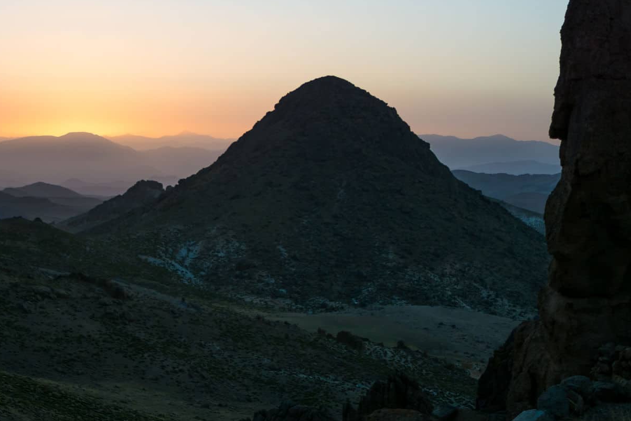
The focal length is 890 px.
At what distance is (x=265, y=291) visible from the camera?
69922mm

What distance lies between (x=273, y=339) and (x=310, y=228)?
110 feet

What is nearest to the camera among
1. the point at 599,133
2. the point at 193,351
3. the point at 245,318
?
the point at 599,133

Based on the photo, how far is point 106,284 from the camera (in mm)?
48322

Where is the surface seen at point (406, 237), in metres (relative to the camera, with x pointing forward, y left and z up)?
(79.94, -7.83, -2.35)

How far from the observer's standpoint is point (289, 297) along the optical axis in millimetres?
69648

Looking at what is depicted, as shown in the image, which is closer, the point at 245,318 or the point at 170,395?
the point at 170,395

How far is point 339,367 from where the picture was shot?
4401cm

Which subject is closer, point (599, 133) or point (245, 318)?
point (599, 133)

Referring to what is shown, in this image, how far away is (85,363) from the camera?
3669 cm

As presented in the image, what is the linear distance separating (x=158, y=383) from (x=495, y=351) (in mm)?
17469

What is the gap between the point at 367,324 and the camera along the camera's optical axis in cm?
5860

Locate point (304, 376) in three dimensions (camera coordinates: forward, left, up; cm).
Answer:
(4125, 56, -766)

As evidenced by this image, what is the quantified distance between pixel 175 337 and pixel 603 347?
27.8m

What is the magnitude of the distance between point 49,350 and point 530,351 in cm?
2331

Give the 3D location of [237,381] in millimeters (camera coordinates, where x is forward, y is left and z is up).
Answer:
(38600, 3403, -7436)

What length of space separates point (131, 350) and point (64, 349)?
129 inches

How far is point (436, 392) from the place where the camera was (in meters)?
40.2

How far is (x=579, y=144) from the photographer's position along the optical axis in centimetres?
1792

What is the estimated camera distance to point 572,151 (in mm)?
18298

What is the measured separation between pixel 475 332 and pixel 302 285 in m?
16.2

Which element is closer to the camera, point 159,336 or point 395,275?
point 159,336

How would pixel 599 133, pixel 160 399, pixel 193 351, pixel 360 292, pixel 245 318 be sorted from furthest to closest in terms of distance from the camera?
pixel 360 292, pixel 245 318, pixel 193 351, pixel 160 399, pixel 599 133
